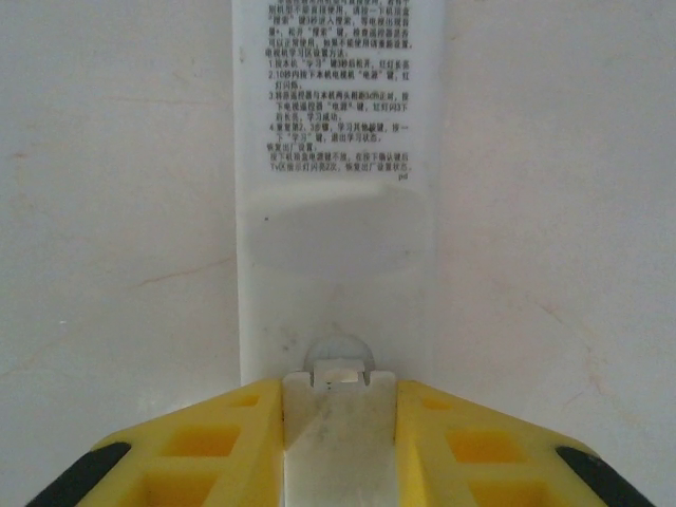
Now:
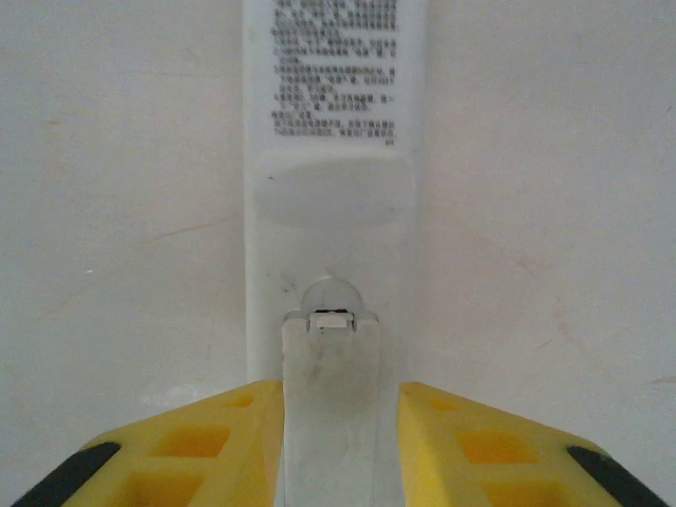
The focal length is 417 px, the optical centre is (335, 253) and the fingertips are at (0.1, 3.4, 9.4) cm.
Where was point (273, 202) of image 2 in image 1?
[269, 246]
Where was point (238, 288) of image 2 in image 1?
[231, 340]
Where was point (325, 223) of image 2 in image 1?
[330, 269]
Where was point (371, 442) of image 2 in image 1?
out of view
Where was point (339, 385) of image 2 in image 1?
[349, 447]
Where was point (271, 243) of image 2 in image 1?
[269, 294]
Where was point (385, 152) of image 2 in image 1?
[397, 188]
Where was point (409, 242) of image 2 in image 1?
[426, 289]
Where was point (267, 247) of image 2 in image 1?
[264, 299]
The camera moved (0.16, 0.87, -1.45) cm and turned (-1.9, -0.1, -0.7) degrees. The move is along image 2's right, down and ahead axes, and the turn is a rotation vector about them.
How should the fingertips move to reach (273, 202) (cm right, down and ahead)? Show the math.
Same point in image 1: (269, 246)
Lens distortion: small
With the camera's turn undone = (269, 246) rotated by (1.9, 0.1, 0.7) degrees = (270, 231)
Disparity in y = 231 - 202 = 29 px
Pixels from centre = 231 - 253 = -22 px
Depth = (focal length × move down - pixels from centre × move ahead) / disparity = (417 × 0.87 - (-22) × (-1.45)) / 29 = (362.79 - 31.9) / 29 = 330.89 / 29 = 11.4 cm
Right of the camera = (x - centre x) × depth / focal length = (273 - 335) × 11.4 / 417 = -1.7 cm
Down from the camera = (y - centre y) × depth / focal length = (202 - 253) × 11.4 / 417 = -1.4 cm
Offset = (right, down, depth) - fingertips = (-1.7, -1.4, 11.4) - (0.1, 3.4, 9.4) = (-1.8, -4.8, 2.0) cm
If I closed now, would that point be between the fingertips? no
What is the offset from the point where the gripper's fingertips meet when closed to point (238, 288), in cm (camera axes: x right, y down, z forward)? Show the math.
Same point in image 1: (231, 340)
Lens distortion: small
With the camera's turn undone = (231, 340) rotated by (1.9, 0.1, 0.7) degrees = (231, 324)
Disparity in y = 324 - 288 = 36 px
Pixels from centre = 324 - 253 = 71 px
Depth = (focal length × move down - pixels from centre × move ahead) / disparity = (417 × 0.87 - 71 × (-1.45)) / 36 = (362.79 - (-102.95)) / 36 = 465.74 / 36 = 12.9 cm
Right of the camera = (x - centre x) × depth / focal length = (238 - 335) × 12.9 / 417 = -3.0 cm
Down from the camera = (y - centre y) × depth / focal length = (288 - 253) × 12.9 / 417 = 1.1 cm
Offset = (right, down, depth) - fingertips = (-3.0, 1.1, 12.9) - (0.1, 3.4, 9.4) = (-3.1, -2.3, 3.5) cm
If I closed now, would that point be between the fingertips? no
